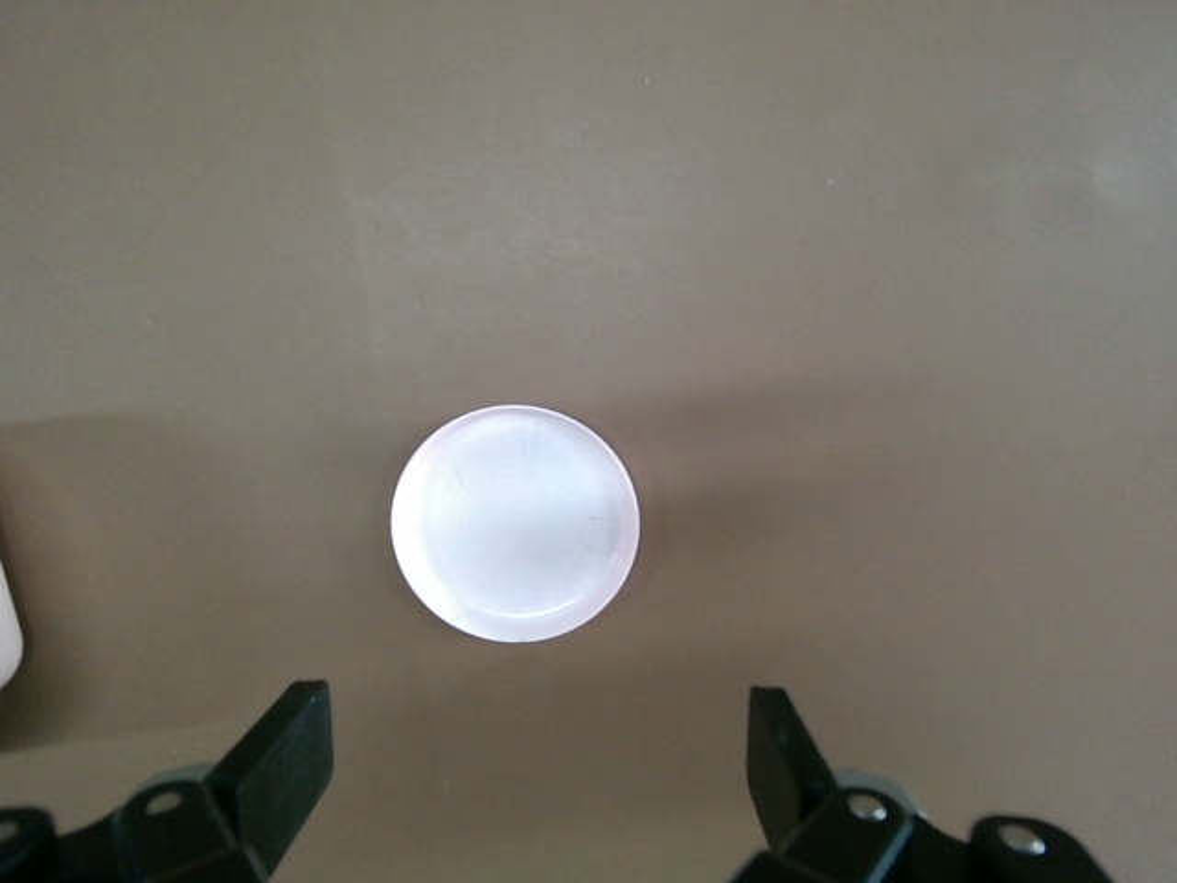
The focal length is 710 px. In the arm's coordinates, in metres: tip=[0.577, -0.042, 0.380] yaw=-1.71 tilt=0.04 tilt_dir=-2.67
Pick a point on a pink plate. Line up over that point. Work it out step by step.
Pink plate: pixel (515, 519)
Going straight down, the gripper lands at: (561, 449)
Offset right in the picture ≈ -0.037 m
Offset up in the picture ≈ -0.055 m
Picture right, in the arm's axes = (cos(yaw), sin(yaw)) = (cos(-1.71), sin(-1.71)) = (-0.139, -0.990)
Picture up, in the arm's axes = (-sin(yaw), cos(yaw)) = (0.990, -0.139)
Move = offset right × picture right + offset up × picture up = -0.037 × (-0.139, -0.990) + (-0.055) × (0.990, -0.139) = (-0.049, 0.044) m
Target = tip + move = (0.577, -0.042) + (-0.049, 0.044) = (0.528, 0.002) m
Distance to move = √((-0.049)² + 0.044²) = 0.066 m
Lined up before moving (within 0.02 m)? 0.066 ≥ 0.02, so no
